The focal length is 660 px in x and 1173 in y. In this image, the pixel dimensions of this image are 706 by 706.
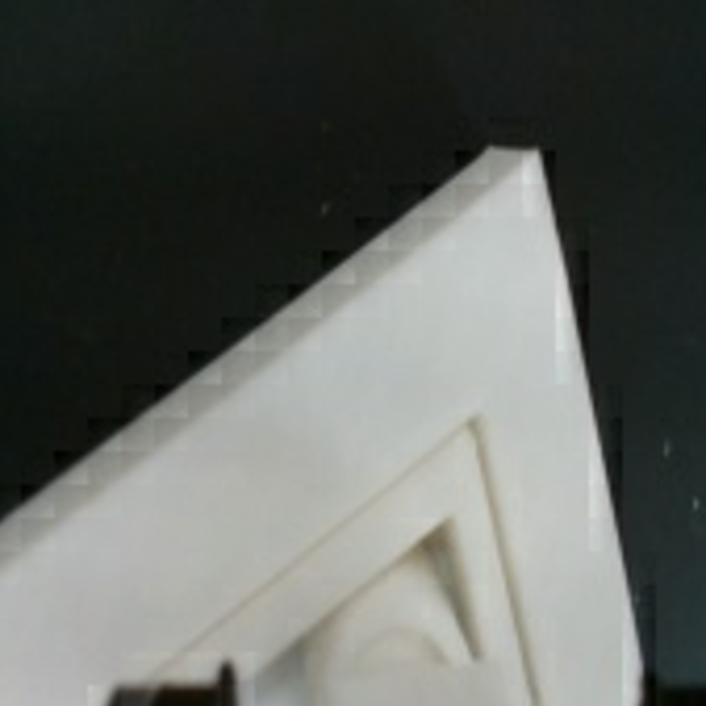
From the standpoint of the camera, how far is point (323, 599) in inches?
4.72

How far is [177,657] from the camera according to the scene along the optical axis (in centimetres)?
11.8

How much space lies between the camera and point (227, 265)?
14.0 centimetres

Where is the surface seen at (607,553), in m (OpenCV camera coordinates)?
(0.050, 0.022, 0.125)

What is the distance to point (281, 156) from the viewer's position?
13.9 centimetres

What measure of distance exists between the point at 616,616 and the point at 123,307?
10.5 cm

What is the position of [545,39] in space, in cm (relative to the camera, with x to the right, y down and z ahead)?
(4.2, -3.9, 14.4)

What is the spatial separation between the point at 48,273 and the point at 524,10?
0.103 meters

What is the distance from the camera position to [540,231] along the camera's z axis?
119 millimetres

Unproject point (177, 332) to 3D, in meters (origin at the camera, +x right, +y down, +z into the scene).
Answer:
(-0.036, -0.002, 0.140)

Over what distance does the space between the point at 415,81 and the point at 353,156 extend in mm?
16

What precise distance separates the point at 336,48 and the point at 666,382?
90 millimetres

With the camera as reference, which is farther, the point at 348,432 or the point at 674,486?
the point at 674,486

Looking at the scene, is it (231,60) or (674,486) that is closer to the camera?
(231,60)

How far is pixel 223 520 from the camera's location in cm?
11.7

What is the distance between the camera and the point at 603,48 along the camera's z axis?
5.73 inches

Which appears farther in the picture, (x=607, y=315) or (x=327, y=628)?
(x=607, y=315)

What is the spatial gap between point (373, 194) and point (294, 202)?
17mm

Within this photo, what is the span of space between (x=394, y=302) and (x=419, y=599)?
0.032 meters

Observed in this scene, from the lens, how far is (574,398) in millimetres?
122

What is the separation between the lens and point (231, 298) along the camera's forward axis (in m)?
0.141
